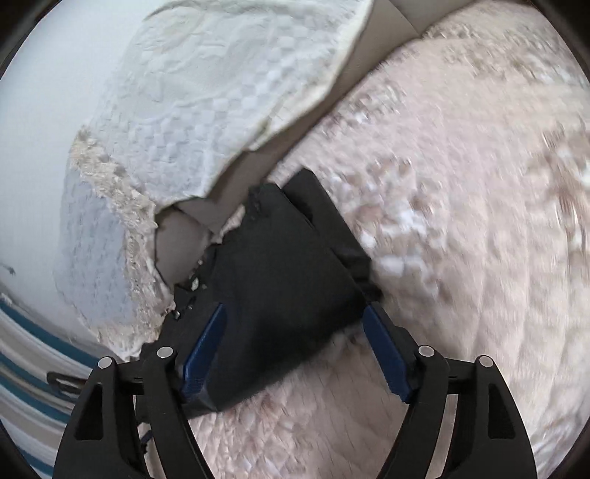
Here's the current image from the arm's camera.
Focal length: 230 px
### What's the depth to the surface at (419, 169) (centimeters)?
15.5 centimeters

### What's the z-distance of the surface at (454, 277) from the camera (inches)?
4.2 inches

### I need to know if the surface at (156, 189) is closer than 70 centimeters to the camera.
yep

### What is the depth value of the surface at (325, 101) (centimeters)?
30.8 centimeters

